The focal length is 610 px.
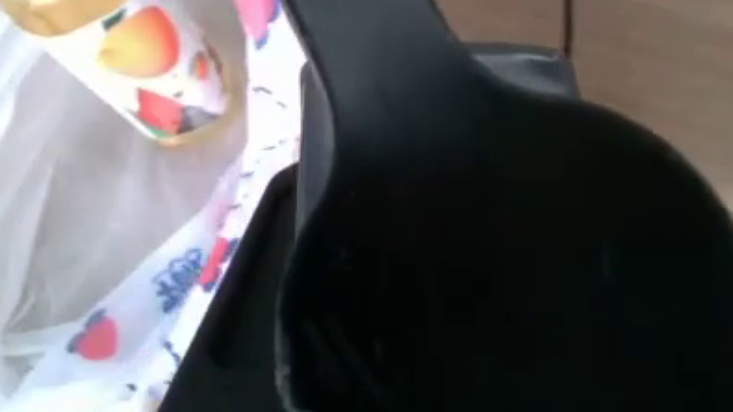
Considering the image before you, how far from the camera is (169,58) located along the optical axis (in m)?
0.313

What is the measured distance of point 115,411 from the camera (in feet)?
0.896

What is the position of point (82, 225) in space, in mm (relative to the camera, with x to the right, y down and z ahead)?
(-176, 12, 374)

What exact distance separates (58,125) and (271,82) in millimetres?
173

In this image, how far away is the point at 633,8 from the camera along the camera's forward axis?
36.6 centimetres

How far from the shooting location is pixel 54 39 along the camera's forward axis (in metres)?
0.278

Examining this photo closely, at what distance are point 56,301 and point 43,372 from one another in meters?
0.044

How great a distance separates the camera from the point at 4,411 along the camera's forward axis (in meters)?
0.302

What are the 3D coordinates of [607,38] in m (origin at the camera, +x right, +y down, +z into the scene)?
(0.142, -0.099, 0.360)

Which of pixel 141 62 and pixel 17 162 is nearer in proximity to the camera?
pixel 141 62

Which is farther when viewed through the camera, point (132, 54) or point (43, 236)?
point (43, 236)

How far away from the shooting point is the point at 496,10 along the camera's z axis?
15.08 inches

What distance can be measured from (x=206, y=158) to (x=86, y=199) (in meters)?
0.083

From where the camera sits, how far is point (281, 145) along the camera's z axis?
30.1 cm

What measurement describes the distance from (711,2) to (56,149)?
0.411 metres

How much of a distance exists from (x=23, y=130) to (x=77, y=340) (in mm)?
131

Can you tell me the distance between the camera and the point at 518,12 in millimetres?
380

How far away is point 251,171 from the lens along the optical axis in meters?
0.314

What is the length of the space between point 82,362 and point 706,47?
391 millimetres

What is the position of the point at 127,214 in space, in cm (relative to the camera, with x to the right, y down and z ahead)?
(-14.7, 0.5, 37.1)
